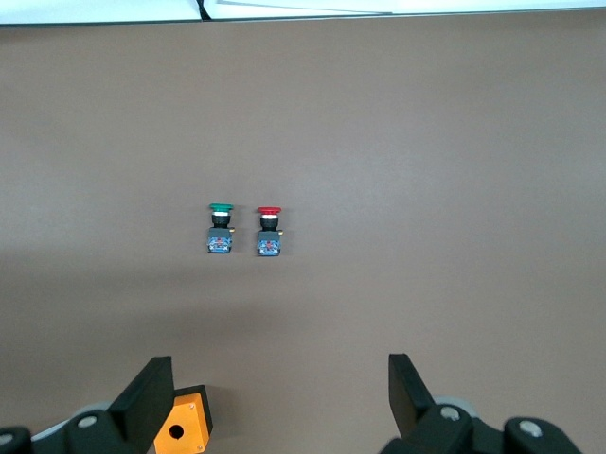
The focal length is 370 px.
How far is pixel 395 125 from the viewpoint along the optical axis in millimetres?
612

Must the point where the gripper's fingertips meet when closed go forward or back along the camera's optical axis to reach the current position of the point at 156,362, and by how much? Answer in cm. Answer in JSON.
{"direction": "back", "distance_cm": 2.2}

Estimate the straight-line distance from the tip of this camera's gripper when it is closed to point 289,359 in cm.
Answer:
48.5

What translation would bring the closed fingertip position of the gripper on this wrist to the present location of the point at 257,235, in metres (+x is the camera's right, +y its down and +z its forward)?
(-0.069, -0.047, 0.446)

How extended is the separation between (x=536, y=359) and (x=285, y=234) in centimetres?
49.3

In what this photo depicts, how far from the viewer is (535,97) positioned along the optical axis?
0.620 m

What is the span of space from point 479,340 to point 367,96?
0.461 meters

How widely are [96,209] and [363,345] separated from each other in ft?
1.639

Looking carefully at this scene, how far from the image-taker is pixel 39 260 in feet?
1.953

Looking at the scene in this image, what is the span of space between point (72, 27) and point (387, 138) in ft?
1.778

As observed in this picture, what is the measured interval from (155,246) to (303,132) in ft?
1.010

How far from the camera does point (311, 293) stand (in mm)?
618

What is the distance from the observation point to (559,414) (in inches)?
25.35

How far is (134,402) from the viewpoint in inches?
4.57

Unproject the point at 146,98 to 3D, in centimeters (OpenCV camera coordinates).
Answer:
(-25.9, -21.2, 59.3)

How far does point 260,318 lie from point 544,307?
19.47 inches

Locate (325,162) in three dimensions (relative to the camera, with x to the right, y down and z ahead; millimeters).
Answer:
(33, -110, 610)

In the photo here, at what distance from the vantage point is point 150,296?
1.987ft

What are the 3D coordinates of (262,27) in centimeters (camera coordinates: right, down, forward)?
(-7.0, -32.9, 59.7)

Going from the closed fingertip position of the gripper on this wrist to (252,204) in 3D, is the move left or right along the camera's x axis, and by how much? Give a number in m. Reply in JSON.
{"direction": "left", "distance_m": 0.077}

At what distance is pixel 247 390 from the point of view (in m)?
0.619

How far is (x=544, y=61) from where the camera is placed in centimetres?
61.8
